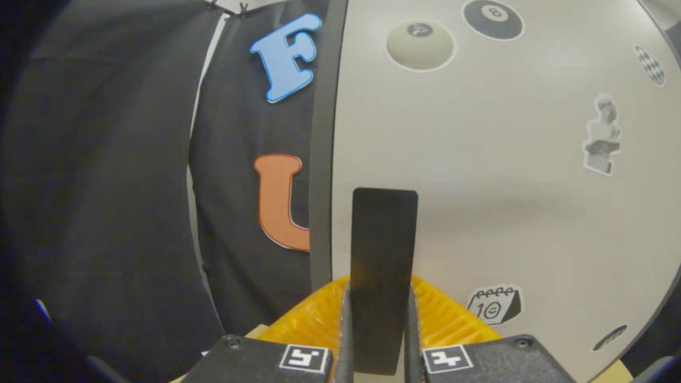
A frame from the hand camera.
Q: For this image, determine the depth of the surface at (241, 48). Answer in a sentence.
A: The camera is 31.4 inches from the surface at (241, 48).
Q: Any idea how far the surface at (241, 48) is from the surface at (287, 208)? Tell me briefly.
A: Approximately 28.9 inches.
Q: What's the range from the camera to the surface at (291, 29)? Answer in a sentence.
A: It's 29.6 inches away.
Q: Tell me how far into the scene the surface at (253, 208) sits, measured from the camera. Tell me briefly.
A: Estimated at 30.3 inches.
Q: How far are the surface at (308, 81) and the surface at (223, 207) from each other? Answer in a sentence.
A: My estimate is 21.4 inches.
